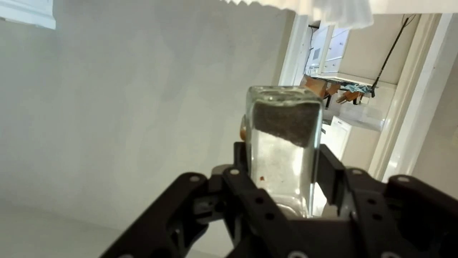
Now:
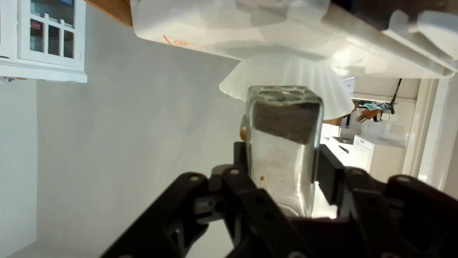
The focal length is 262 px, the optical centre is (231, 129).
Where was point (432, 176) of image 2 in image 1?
[403, 158]
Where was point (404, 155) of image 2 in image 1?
[377, 138]
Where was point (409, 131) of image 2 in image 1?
[386, 116]
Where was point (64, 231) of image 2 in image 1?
[26, 190]
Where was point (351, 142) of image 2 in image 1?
[329, 123]
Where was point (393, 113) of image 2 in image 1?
[373, 96]
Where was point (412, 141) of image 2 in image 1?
[387, 125]
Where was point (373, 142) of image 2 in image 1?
[350, 123]
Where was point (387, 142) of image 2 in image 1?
[363, 125]
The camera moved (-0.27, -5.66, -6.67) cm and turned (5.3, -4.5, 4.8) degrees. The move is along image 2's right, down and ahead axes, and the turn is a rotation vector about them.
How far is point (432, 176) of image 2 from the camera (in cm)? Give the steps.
Match in image 1: (403, 158)
Lens distortion: small
Corrected for the turn = (403, 158) rotated by (-5.3, 4.5, -4.8) degrees = (440, 169)
Parallax in x = 440 - 432 = 8 px, too small to triangulate
Depth ≈ 170.6 cm
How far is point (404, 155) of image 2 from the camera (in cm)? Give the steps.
Match in image 1: (377, 138)
Lens distortion: small
Corrected for the turn = (377, 138) rotated by (-5.3, 4.5, -4.8) degrees = (407, 150)
Parallax in y = 150 - 155 = -5 px, too small to triangulate
Depth ≈ 259.2 cm
